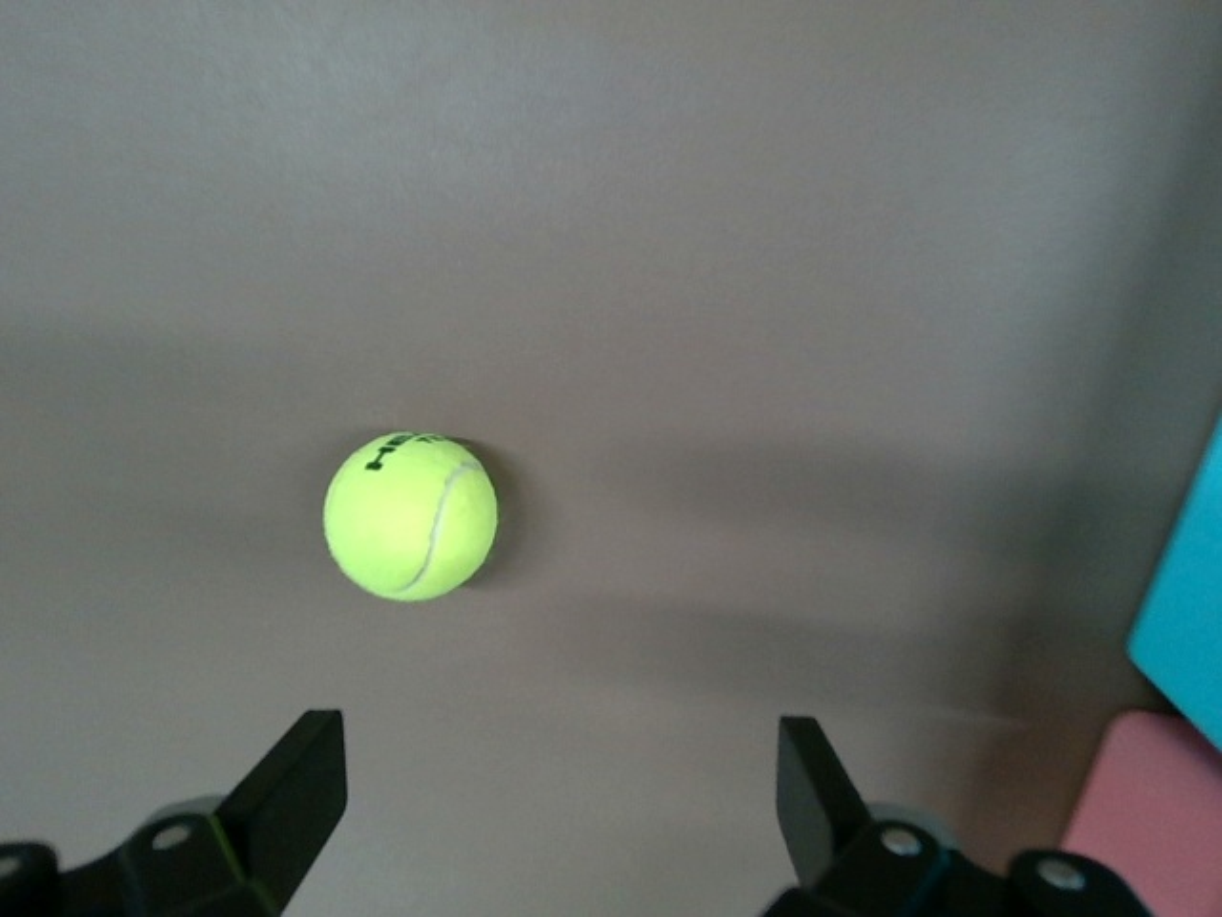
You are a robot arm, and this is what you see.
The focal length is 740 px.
### Does the yellow-green tennis ball at (411, 516) surpass 0.04 meters in width?
Yep.

### Camera distance of the pink box at (1152, 826), in meters?
0.320 meters.

### For the log: distance between the yellow-green tennis ball at (411, 516) and the pink box at (1152, 826), in meters?
0.342 meters.

